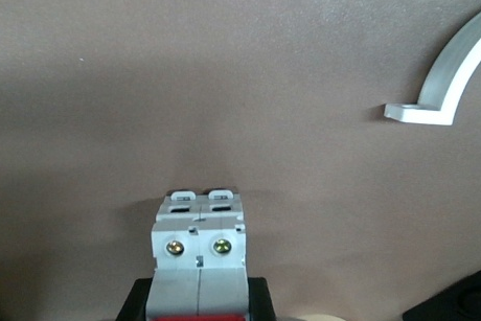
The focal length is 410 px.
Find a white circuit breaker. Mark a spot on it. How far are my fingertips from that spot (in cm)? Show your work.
Where the fingertips would meet: pixel (200, 299), depth: about 16.4 cm
White circuit breaker: pixel (198, 318), depth: about 13.2 cm
Ahead = object depth - fingertip depth = 13.2 - 16.4 = -3.2 cm
Right of the fingertips: about 0.1 cm
Down from the fingertips: about -0.5 cm
Straight-line distance = sqrt(ahead^2 + right^2 + down^2) = sqrt((-3.2)^2 + 0.1^2 + (-0.5)^2) = 3.2 cm
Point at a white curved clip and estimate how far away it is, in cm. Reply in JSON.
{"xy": [449, 76], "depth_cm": 16.6}
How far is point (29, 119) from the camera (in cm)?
18.0
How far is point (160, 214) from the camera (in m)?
0.163
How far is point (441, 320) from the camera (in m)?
0.200
